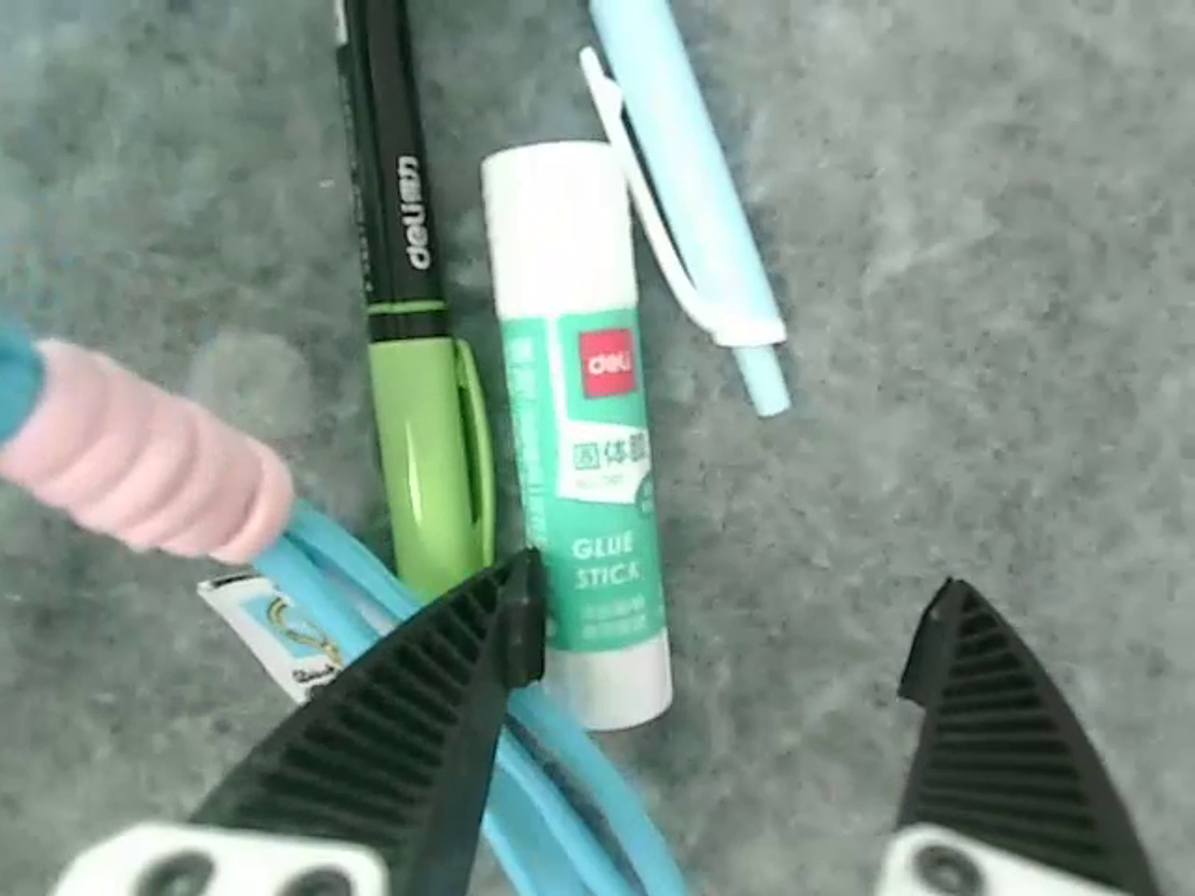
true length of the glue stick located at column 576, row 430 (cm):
8.7
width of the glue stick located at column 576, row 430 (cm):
2.1
